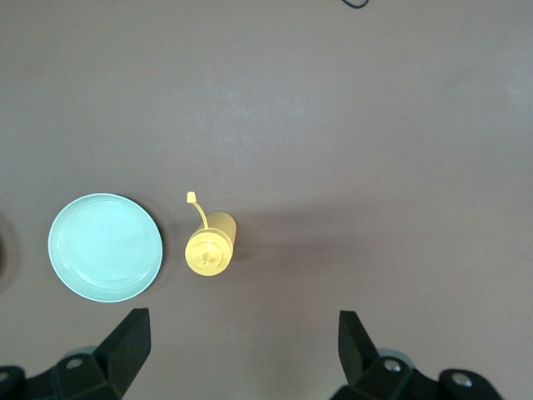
Under 400 mm from my fingertips to the yellow squeeze bottle? Return JSON.
Answer:
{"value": true}
